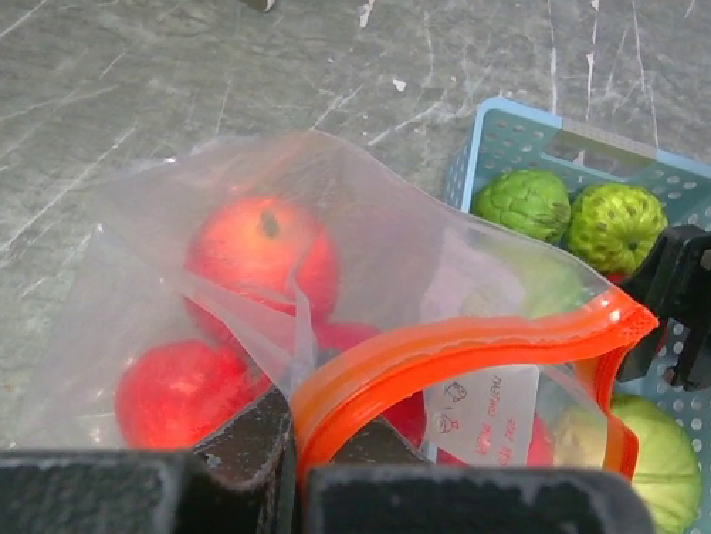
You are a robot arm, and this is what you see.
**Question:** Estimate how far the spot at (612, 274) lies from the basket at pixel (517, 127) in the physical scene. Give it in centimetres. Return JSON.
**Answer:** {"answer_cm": 13.2}

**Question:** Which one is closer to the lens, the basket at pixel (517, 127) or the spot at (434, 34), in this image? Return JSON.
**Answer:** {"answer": "basket at pixel (517, 127)"}

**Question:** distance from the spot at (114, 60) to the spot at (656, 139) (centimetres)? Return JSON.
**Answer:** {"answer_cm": 49.1}

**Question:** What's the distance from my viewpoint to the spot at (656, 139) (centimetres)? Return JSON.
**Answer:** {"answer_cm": 54.0}

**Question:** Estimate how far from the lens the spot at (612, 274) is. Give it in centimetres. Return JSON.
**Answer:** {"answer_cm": 42.0}

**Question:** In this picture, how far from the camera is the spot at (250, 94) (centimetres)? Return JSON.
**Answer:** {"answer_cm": 45.6}

